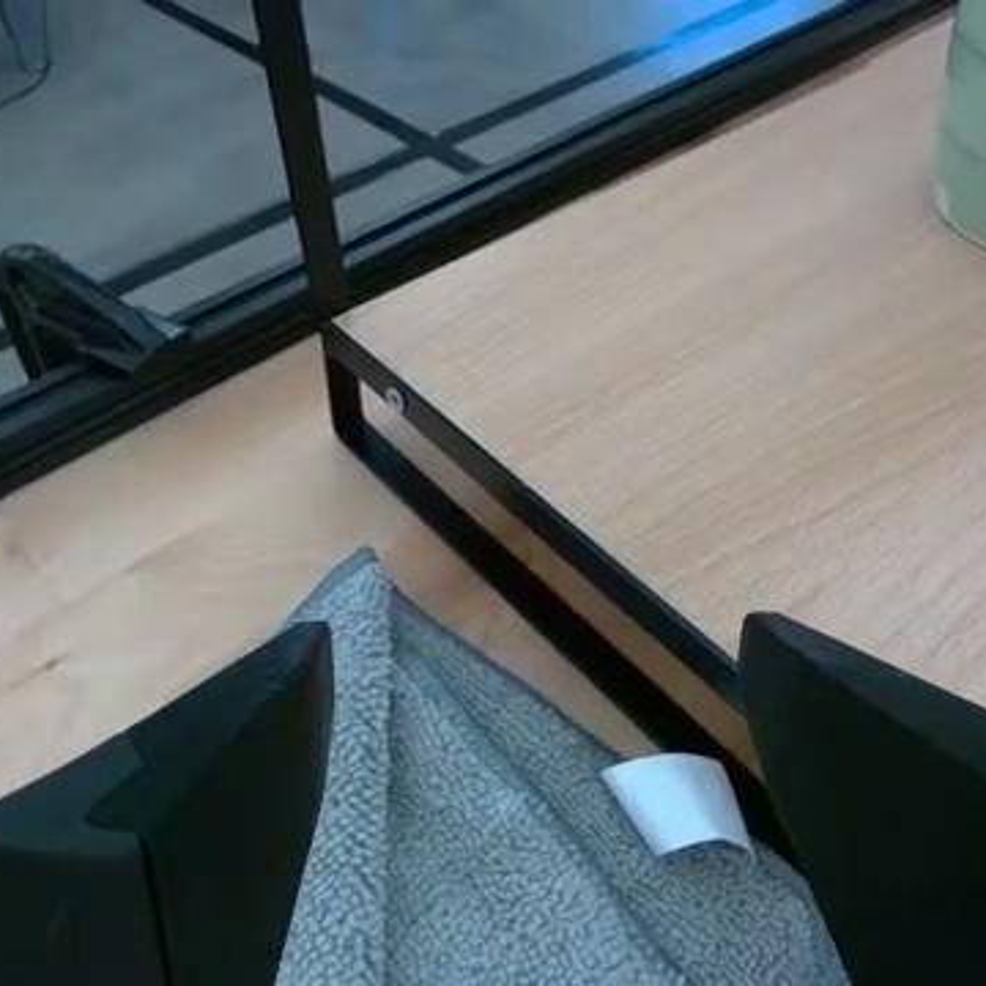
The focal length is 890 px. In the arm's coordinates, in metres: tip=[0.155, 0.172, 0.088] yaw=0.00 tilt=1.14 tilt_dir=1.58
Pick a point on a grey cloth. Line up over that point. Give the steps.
Grey cloth: at (486, 877)
Where the gripper would land: (513, 905)
Error right in the image ≈ -0.005 m
Error up in the image ≈ 0.005 m
Image right, in the arm's axes = (cos(yaw), sin(yaw)) = (cos(0.00), sin(0.00)) = (1.000, 0.000)
Image up, in the arm's axes = (-sin(yaw), cos(yaw)) = (0.000, 1.000)
Move = error right × image right + error up × image up = -0.005 × (1.000, 0.000) + 0.005 × (0.000, 1.000) = (-0.005, 0.005) m
New position = tip + move = (0.155, 0.172) + (-0.005, 0.005) = (0.150, 0.177) m
Length of the move = √((-0.005)² + 0.005²) = 0.007 m
Lined up to begin with (within 0.02 m)? 0.007 < 0.02, so yes
